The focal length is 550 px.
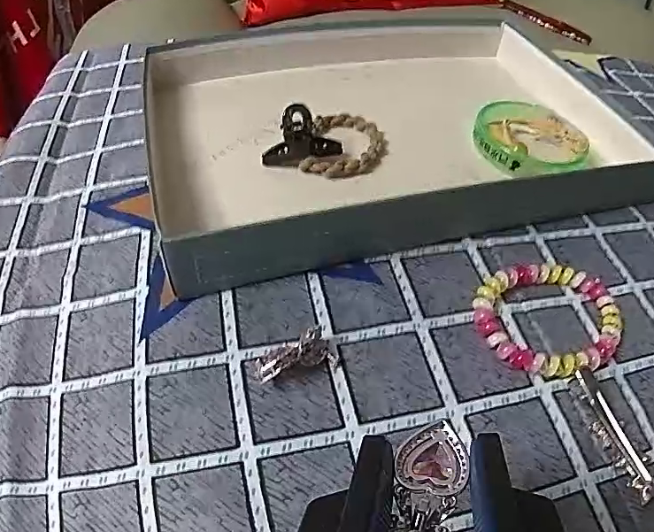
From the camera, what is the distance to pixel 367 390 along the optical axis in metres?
0.204

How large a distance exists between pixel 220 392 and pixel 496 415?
0.106 meters

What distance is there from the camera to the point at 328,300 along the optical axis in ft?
0.775

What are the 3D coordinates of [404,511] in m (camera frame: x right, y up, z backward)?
(0.016, -0.055, -0.112)

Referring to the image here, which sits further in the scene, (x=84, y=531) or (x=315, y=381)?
(x=315, y=381)

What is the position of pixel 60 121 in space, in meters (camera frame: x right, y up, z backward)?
(-0.190, 0.102, -0.343)

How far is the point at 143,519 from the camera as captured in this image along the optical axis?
0.549 ft

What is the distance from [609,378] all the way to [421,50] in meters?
0.304

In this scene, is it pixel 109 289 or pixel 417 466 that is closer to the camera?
pixel 417 466

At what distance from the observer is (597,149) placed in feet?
1.103

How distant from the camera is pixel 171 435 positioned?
0.623 ft

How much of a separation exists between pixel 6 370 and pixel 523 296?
0.236 metres

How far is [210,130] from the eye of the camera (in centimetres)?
32.6

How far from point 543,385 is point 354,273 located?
0.318 feet

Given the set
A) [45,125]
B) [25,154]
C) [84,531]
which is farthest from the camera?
[45,125]

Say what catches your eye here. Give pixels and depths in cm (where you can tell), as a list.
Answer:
- green bangle [529, 140]
- rope bracelet [377, 147]
- open tray [410, 230]: 24.8 cm
- pink heart stone [429, 469]: 11.6 cm
- long silver hair clip [618, 441]: 17.8 cm

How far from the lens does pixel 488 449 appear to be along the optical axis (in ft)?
0.325

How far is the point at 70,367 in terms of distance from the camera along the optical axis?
211 mm
